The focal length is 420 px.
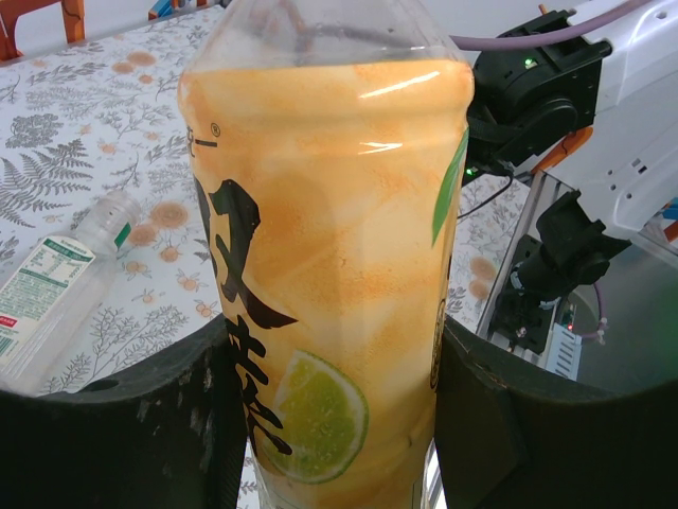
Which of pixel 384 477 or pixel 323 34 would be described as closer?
pixel 323 34

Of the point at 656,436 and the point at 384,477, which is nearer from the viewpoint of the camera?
the point at 656,436

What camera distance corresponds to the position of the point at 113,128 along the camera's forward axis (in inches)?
21.12

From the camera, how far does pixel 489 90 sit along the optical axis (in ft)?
0.96

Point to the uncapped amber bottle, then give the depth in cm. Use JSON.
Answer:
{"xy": [328, 265], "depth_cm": 7.9}

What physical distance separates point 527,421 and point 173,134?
0.59 m

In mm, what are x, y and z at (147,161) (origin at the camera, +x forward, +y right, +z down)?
(519, -236, -118)

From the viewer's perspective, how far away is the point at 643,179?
39.8 cm

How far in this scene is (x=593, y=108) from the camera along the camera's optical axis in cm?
28.4

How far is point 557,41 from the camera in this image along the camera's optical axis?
27.2 cm

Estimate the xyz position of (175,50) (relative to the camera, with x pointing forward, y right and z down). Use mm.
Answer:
(685, -266, -341)

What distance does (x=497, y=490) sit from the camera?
0.251 feet

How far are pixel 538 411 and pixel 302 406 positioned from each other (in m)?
0.05

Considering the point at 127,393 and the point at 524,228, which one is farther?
the point at 524,228

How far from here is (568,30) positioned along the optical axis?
269 millimetres

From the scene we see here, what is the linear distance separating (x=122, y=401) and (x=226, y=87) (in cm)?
5.1

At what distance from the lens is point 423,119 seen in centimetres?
7.2

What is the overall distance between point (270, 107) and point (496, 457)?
0.243ft
